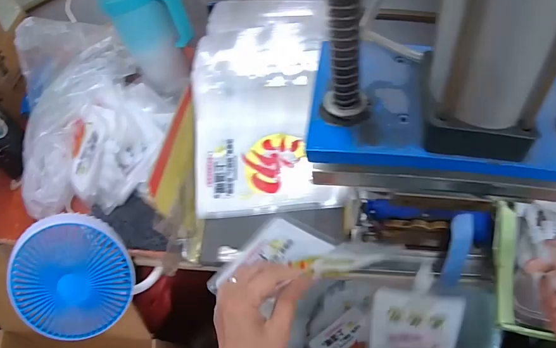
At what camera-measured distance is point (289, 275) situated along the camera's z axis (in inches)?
13.21

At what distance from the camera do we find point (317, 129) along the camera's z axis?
0.266 m

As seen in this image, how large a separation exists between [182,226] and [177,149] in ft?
0.323

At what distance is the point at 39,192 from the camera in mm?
547

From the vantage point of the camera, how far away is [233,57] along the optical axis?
53.7 centimetres

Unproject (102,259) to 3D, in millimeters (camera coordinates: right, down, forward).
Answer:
(-216, 95, 431)

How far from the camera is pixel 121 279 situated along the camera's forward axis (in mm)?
450

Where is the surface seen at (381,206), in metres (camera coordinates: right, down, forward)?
(0.116, 0.036, 0.426)

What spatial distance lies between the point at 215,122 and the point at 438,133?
0.346m

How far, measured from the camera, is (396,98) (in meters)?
0.272

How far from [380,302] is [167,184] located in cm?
30.0

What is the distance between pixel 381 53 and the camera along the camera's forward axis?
11.84 inches

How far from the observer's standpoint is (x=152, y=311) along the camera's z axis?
2.510 ft

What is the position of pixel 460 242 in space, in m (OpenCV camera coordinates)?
(0.199, 0.072, 0.387)

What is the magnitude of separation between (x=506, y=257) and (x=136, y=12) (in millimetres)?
620

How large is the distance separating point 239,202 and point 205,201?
0.043 m

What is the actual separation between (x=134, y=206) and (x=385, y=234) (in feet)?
1.148

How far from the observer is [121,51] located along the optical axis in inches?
26.23
